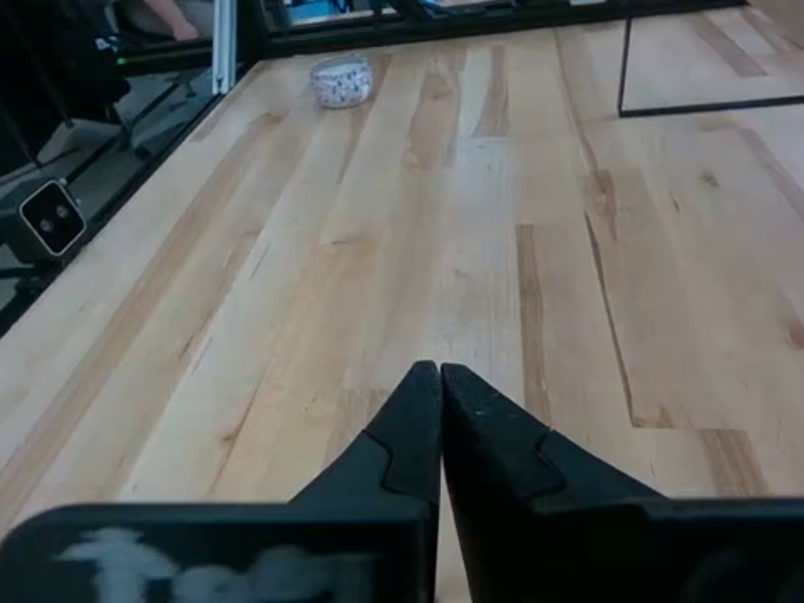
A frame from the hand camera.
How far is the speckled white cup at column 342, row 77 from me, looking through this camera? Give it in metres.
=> 0.529
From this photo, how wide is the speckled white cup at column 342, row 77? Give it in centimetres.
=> 6.0
